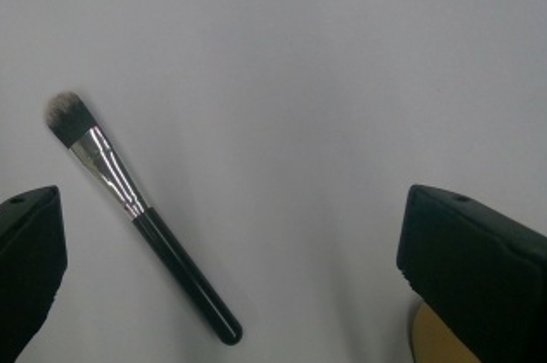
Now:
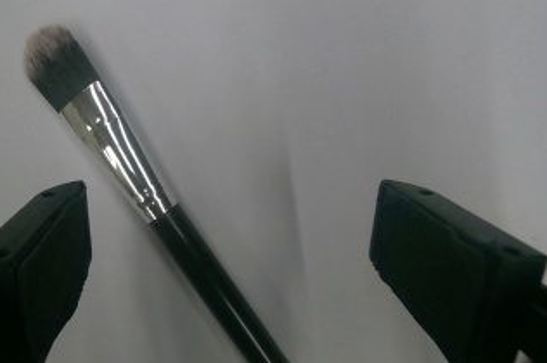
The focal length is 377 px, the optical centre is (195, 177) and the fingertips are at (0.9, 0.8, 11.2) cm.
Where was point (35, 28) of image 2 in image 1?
[54, 94]
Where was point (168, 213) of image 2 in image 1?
[146, 213]
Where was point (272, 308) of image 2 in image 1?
[227, 284]
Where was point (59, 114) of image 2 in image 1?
[69, 150]
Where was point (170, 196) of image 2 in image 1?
[146, 201]
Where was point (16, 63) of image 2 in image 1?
[40, 116]
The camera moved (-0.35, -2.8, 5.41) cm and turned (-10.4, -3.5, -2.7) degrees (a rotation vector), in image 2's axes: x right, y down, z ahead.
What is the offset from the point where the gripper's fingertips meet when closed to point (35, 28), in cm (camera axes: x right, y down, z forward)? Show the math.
Match in image 1: (54, 94)
Lens distortion: small
Without the rotation = (54, 94) rotated by (10.4, 3.5, 2.7) degrees = (78, 15)
Disparity in x = 78 − 35 = 43 px
Pixels from centre = 78 − 195 = -117 px
Depth = (focal length × move right − pixels from centre × move ahead) / disparity = (377 × (-0.35) − (-117) × 5.41) / 43 = (-131.95 − (-632.97)) / 43 = 501.02 / 43 = 11.7 cm
Right of the camera = (x − centre x) × depth / focal length = (35 − 195) × 11.7 / 377 = -5.0 cm
Down from the camera = (y − centre y) × depth / focal length = (28 − 177) × 11.7 / 377 = -4.6 cm
Offset = (right, down, depth) − fingertips = (-5.0, -4.6, 11.7) − (0.9, 0.8, 11.2) = (-5.9, -5.4, 0.5) cm
Is that point where the fingertips would close? no
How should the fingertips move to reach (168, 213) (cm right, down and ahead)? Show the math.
Match in image 1: (146, 213)
Lens distortion: small
Without the rotation = (146, 213) rotated by (10.4, 3.5, 2.7) degrees = (169, 143)
Disparity in y = 143 − 213 = -70 px
Pixels from centre = 143 − 177 = -34 px
Depth = (focal length × move down − pixels from centre × move ahead) / disparity = (377 × (-2.8) − (-34) × 5.41) / (-70) = (-1055.6 − (-183.94)) / (-70) = -871.66 / (-70) = 12.5 cm
Right of the camera = (x − centre x) × depth / focal length = (168 − 195) × 12.5 / 377 = -0.9 cm
Down from the camera = (y − centre y) × depth / focal length = (213 − 177) × 12.5 / 377 = 1.2 cm
Offset = (right, down, depth) − fingertips = (-0.9, 1.2, 12.5) − (0.9, 0.8, 11.2) = (-1.8, 0.4, 1.3) cm
Is that point where the fingertips would close? maybe
